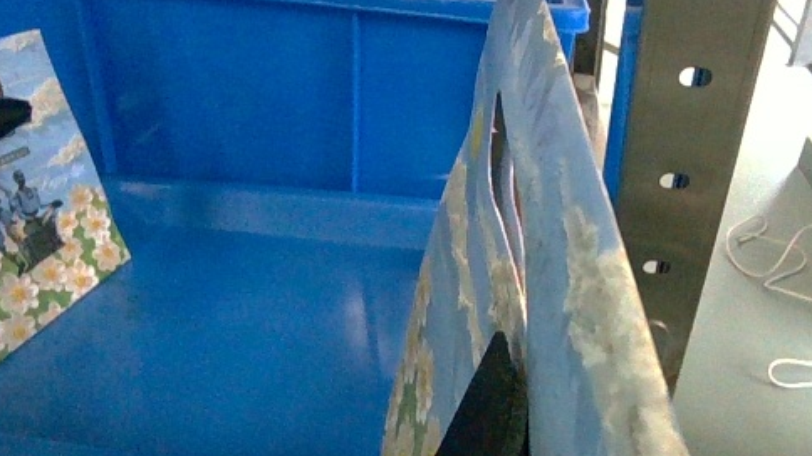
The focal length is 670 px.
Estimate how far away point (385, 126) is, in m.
0.457
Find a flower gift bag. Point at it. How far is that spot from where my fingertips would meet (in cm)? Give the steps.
Where the fingertips would meet: at (523, 350), depth ≈ 10.1 cm
Flower gift bag: at (17, 238), depth ≈ 37.2 cm
Forward = object depth − fingertip depth = 37.2 − 10.1 = 27.1 cm
Right of the fingertips ≈ -25.8 cm
Down from the fingertips ≈ 0.0 cm
Total distance = √(forward² + right² + down²) = √(27.1² + (-25.8)² + 0.0²) = 37.4 cm
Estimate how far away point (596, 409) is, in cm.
6.4
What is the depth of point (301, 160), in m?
0.477
